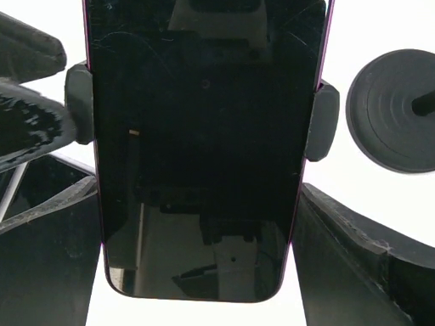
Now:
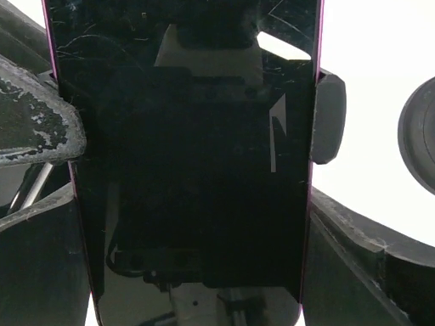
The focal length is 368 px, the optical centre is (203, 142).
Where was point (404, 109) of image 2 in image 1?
[350, 90]
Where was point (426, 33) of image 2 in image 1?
[365, 19]
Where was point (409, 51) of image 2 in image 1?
[351, 36]
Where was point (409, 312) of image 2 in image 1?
on the gripper
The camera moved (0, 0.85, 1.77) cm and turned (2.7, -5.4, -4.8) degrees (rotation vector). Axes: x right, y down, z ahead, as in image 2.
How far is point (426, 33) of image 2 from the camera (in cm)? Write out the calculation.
In image 1: (365, 19)
Lens distortion: small
Corrected for the turn = (365, 19) rotated by (-2.7, 5.4, 4.8) degrees = (415, 48)
Disparity in y = 48 − 33 = 15 px
Pixels from centre = 48 − 142 = -94 px
Depth = (focal length × move down − pixels from centre × move ahead) / disparity = (368 × 0.85 − (-94) × 1.77) / 15 = (312.8 − (-166.38)) / 15 = 479.18 / 15 = 31.9 cm
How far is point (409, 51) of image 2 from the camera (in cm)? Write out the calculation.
In image 1: (351, 36)
Lens distortion: small
Corrected for the turn = (351, 36) rotated by (-2.7, 5.4, 4.8) degrees = (399, 65)
Disparity in y = 65 − 51 = 14 px
Pixels from centre = 65 − 142 = -77 px
Depth = (focal length × move down − pixels from centre × move ahead) / disparity = (368 × 0.85 − (-77) × 1.77) / 14 = (312.8 − (-136.29)) / 14 = 449.09 / 14 = 32.1 cm
